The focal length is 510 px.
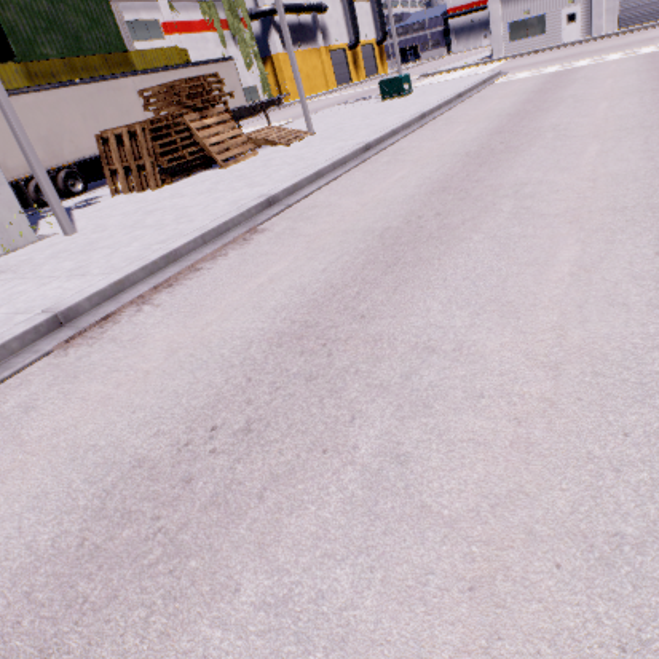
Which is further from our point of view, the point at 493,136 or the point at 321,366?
the point at 493,136

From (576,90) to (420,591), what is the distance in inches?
718

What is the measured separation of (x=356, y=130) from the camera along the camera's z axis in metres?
17.8

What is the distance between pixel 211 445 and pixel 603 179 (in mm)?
6636

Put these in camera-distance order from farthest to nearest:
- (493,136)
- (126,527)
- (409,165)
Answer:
(493,136) > (409,165) > (126,527)

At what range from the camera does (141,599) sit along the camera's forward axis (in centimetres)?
274

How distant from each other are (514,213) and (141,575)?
6054mm

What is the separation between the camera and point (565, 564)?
88.1 inches

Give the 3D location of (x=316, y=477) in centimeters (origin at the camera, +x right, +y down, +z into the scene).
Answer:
(-7, 93, 320)

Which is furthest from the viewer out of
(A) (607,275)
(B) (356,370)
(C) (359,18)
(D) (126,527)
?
(C) (359,18)

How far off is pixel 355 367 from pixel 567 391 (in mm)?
1683

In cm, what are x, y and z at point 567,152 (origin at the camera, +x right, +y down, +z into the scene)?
(439, -325, 911)

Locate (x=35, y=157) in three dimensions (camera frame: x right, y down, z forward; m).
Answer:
(-6.02, -3.56, 11.20)

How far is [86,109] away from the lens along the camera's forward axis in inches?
850

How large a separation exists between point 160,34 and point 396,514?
50.9 metres

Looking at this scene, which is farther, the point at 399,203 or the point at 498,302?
the point at 399,203

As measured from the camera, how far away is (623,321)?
3.84 meters

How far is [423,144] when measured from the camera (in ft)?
44.5

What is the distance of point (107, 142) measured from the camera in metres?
16.2

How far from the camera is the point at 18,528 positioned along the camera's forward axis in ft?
11.6

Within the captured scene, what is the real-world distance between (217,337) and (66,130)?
1937cm

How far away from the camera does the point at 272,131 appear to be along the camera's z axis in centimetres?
2003

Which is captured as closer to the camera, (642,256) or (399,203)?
(642,256)
